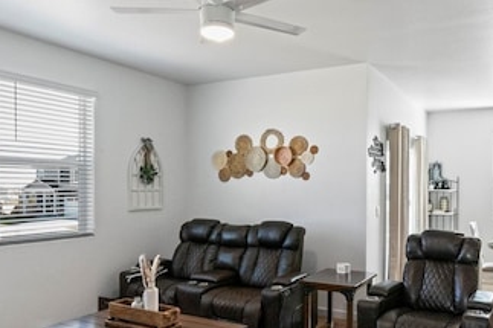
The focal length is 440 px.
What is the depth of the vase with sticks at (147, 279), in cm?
286.9
